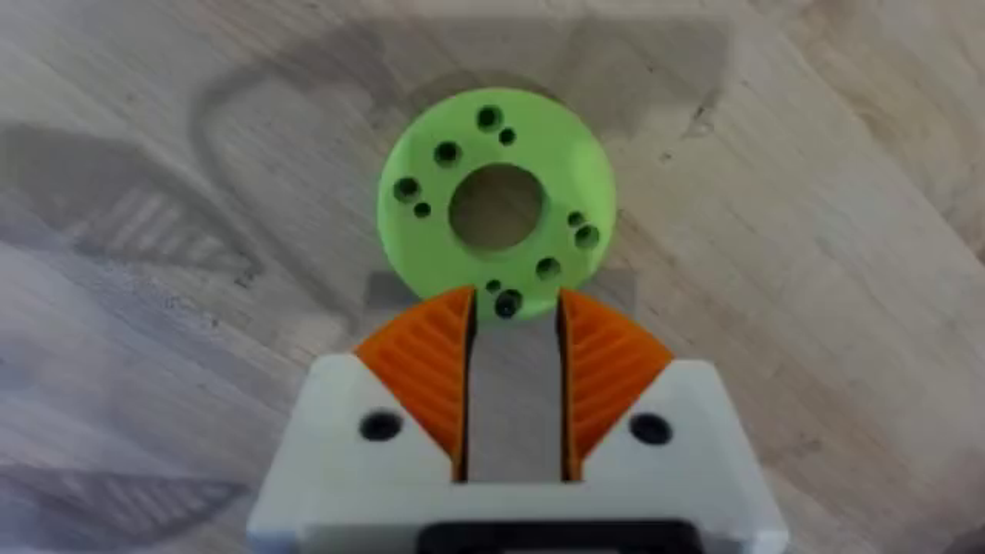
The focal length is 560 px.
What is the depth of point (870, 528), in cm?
30.8
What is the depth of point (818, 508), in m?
0.298
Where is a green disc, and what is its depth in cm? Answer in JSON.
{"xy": [494, 125], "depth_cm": 19.5}
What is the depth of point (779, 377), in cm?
26.5
